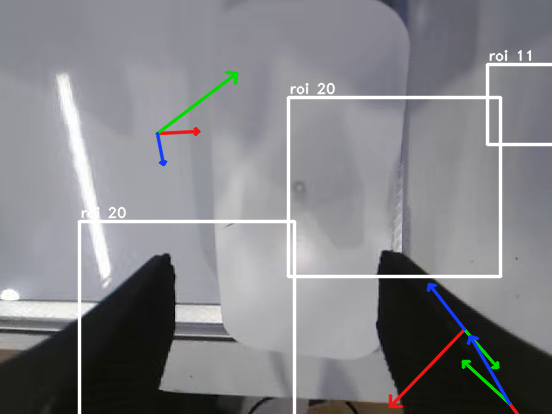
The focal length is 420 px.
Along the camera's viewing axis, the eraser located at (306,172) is 136 millimeters out.
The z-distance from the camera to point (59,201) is 199 millimeters.
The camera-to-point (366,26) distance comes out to 126 millimeters.
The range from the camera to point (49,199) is 199 millimeters.
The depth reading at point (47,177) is 196 millimeters.
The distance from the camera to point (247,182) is 141 millimeters.
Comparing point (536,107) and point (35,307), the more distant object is point (35,307).
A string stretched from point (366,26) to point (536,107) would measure 79 millimeters.
